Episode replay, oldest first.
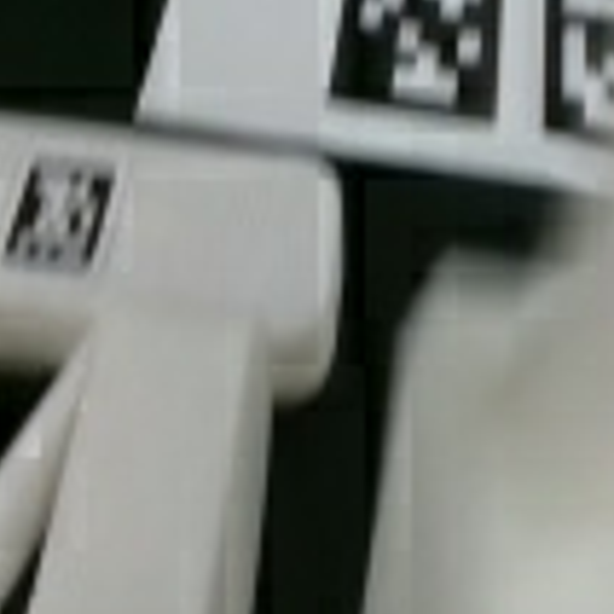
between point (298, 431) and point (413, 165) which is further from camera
Point (413, 165)
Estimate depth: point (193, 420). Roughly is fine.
About 7 inches
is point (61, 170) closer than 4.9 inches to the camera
Nope
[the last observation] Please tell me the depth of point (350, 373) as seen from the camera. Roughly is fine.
About 9 inches
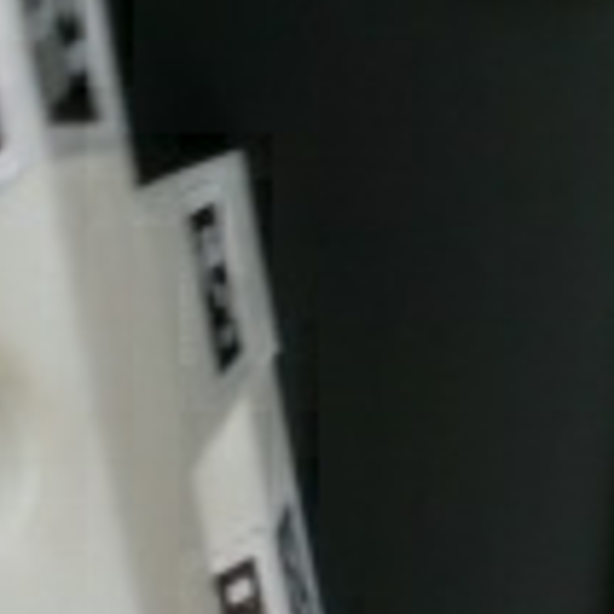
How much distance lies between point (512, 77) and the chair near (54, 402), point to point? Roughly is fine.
About 5 inches
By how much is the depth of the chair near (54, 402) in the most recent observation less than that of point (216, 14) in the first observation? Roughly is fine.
6 inches
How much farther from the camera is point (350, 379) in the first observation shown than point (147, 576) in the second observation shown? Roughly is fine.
3 inches
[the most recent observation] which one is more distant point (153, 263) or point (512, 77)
Point (512, 77)
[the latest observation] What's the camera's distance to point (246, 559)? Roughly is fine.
About 8 inches
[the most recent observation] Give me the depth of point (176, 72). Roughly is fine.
About 9 inches
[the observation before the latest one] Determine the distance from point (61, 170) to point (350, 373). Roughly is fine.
About 3 inches
